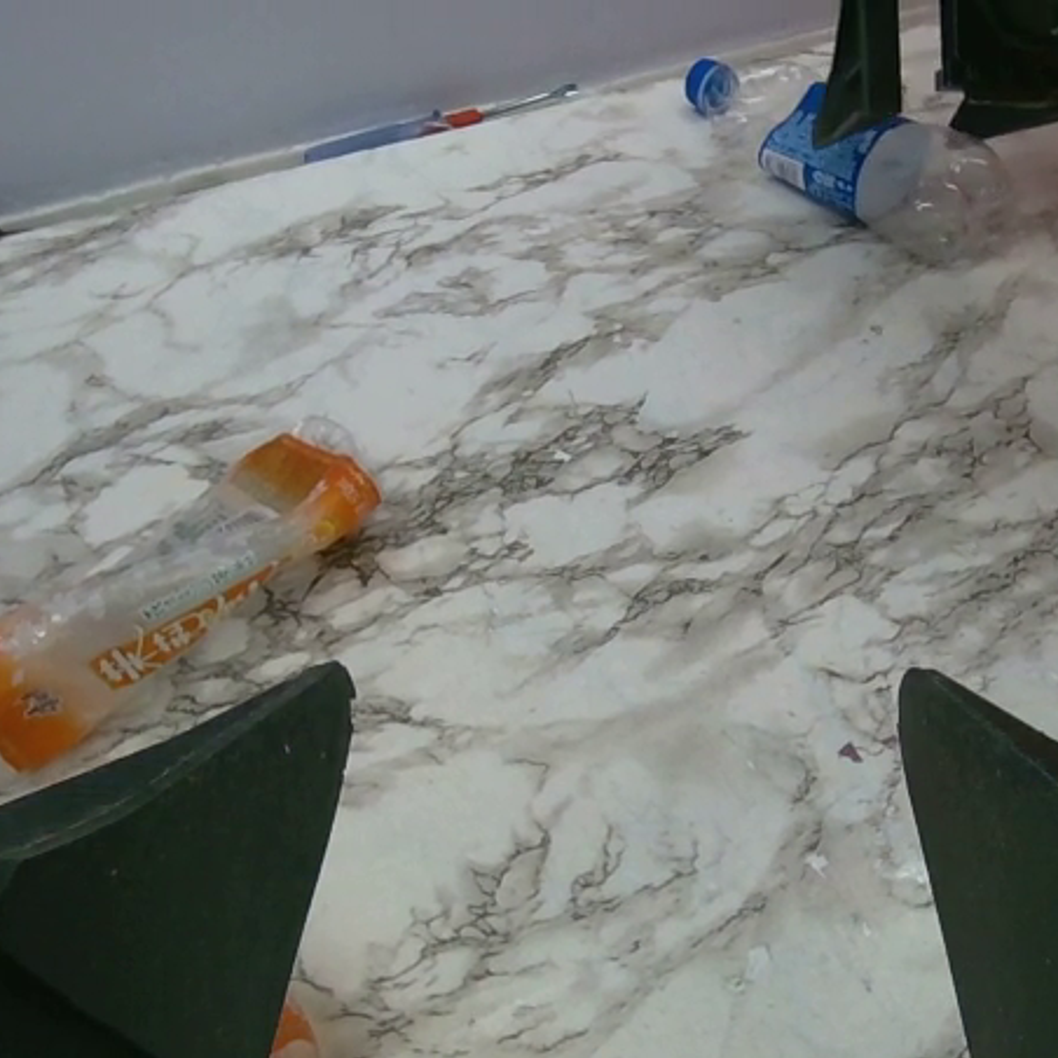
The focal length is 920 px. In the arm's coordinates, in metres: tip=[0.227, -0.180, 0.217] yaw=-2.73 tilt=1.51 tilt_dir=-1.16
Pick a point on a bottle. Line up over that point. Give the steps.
Bottle: at (15, 689)
Going straight down, the gripper lands at: (648, 979)
Gap right in the image: about -0.223 m
Gap up in the image: about 0.084 m
Image right, in the arm's axes = (cos(yaw), sin(yaw)) = (cos(-2.73), sin(-2.73)) = (-0.916, -0.400)
Image up, in the arm's axes = (-sin(yaw), cos(yaw)) = (0.400, -0.916)
Move = gap right * image right + gap up * image up = -0.223 * (-0.916, -0.400) + 0.084 * (0.400, -0.916) = (0.238, 0.012) m
New position = tip + move = (0.227, -0.180) + (0.238, 0.012) = (0.465, -0.168) m
Length of the move = sqrt(0.238^2 + 0.012^2) = 0.238 m
Lined up before moving (within 0.02 m)? 0.238 >= 0.02, so no
